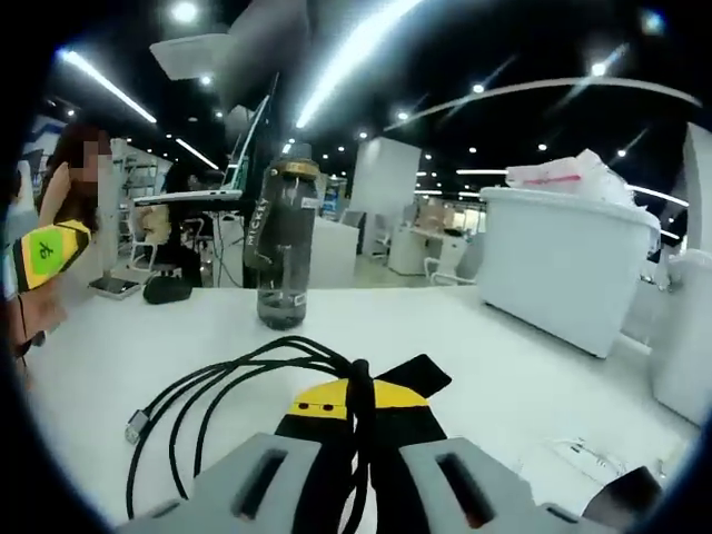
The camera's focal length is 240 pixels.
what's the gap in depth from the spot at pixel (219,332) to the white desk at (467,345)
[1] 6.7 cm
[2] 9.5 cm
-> 1
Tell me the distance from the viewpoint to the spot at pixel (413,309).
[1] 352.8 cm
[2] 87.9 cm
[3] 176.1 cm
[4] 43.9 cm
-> 4
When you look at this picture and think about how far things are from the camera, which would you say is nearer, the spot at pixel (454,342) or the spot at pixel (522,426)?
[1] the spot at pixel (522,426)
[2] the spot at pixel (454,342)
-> 1
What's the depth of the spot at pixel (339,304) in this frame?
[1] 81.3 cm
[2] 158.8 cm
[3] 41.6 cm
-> 3
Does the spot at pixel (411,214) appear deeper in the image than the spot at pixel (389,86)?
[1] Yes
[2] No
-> 1
